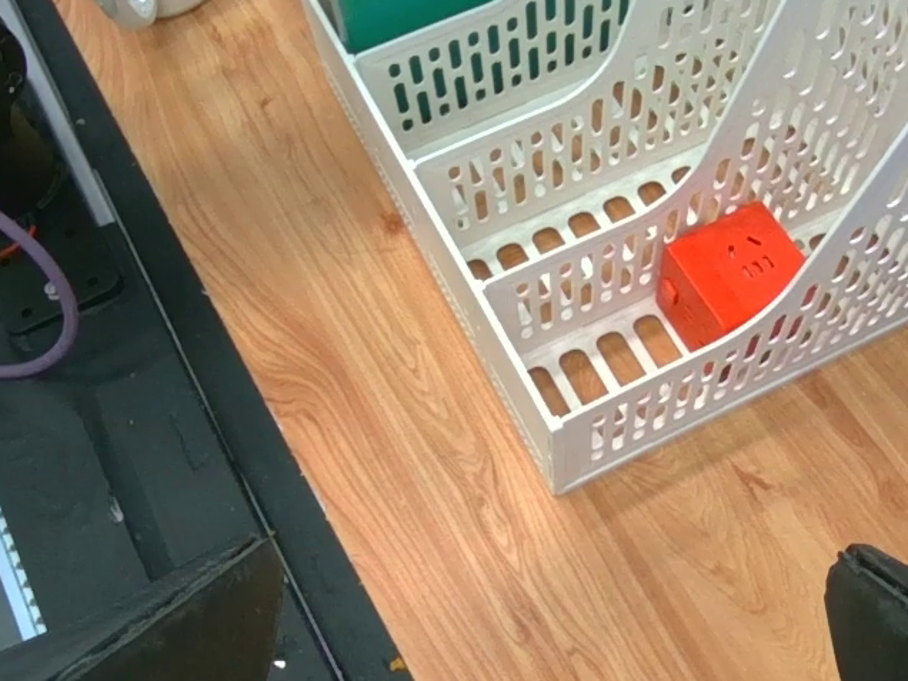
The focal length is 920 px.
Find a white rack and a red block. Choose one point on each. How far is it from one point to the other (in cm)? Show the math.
White rack: pixel (848, 82), depth ≈ 43.1 cm
Red block: pixel (734, 260), depth ≈ 46.9 cm
Offset in the image plane ≈ 9.0 cm
Depth offset = 46.9 - 43.1 = 3.8 cm
Total distance = √(offset in the image plane² + depth offset²) = √(9.0² + 3.8²) = 9.8 cm
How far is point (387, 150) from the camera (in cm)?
48.4
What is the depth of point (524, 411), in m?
0.45
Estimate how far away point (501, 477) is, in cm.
49.7
